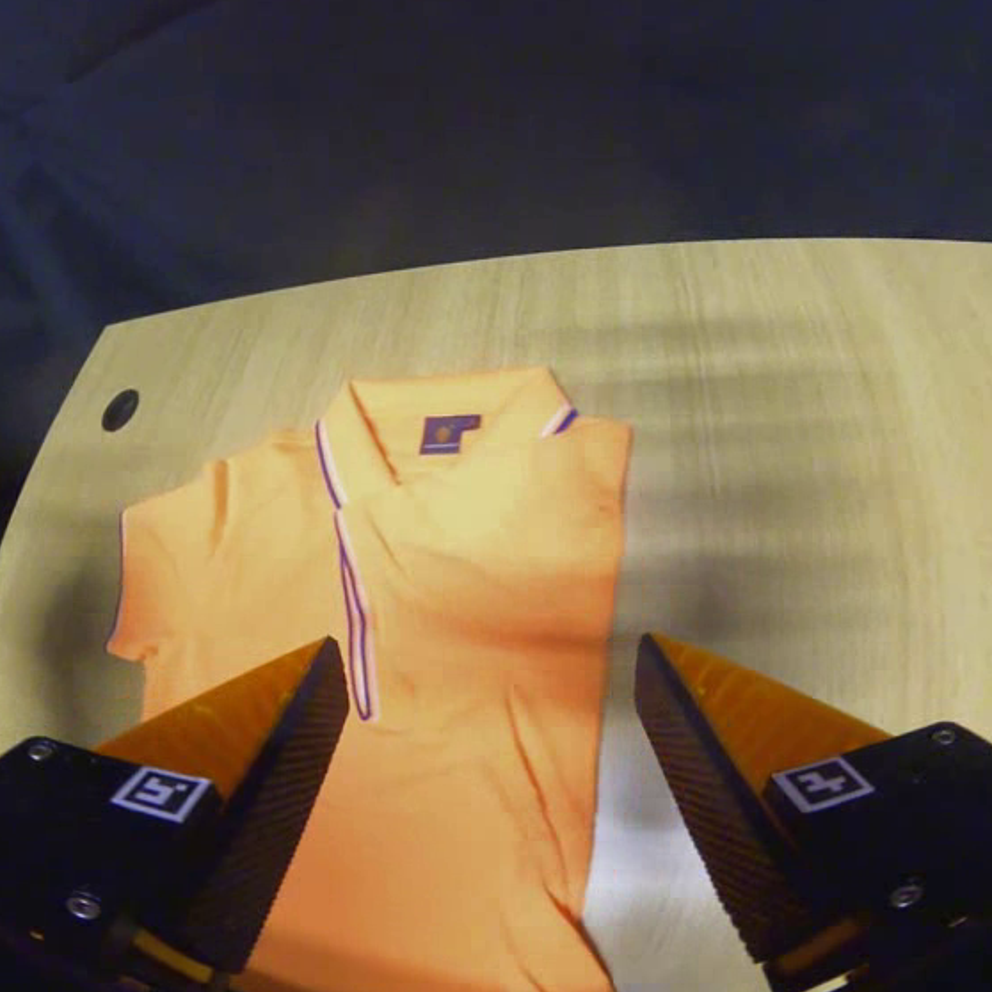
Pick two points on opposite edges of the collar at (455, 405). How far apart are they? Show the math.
Physical size: about 17.0 cm
Opposite edges: (316, 453), (550, 373)
Size in the image = sqrt((550 - 316)^2 + (453 - 373)^2) = 247 px
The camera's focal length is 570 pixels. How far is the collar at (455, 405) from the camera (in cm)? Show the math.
Distance from the camera = focal length * physical size / size in the image = 570 * 17.0 / 247 = 39.2 cm
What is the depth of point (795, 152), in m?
0.296
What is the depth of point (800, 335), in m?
0.341
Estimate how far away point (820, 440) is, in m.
0.294
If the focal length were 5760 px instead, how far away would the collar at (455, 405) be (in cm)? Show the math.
Distance from the camera = focal length * physical size / size in the image = 5760 * 17.0 / 247 = 396.4 cm
